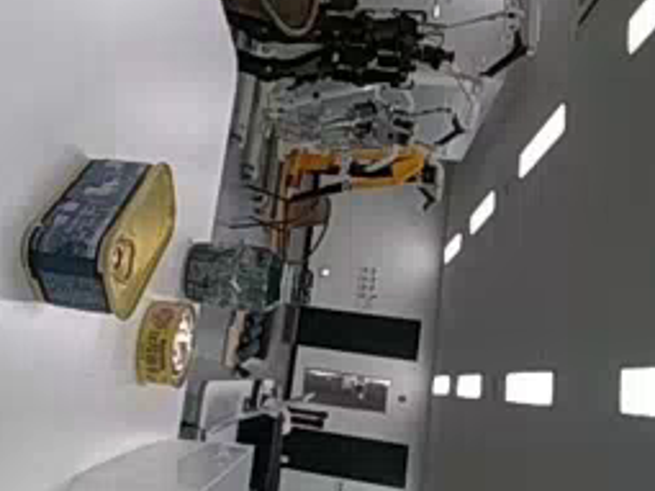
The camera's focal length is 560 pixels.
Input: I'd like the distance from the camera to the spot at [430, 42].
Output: 311.3 cm.
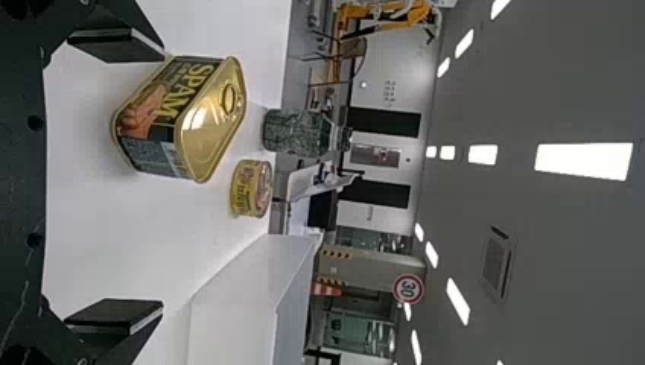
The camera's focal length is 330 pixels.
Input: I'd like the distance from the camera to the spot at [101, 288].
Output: 21.0 cm.
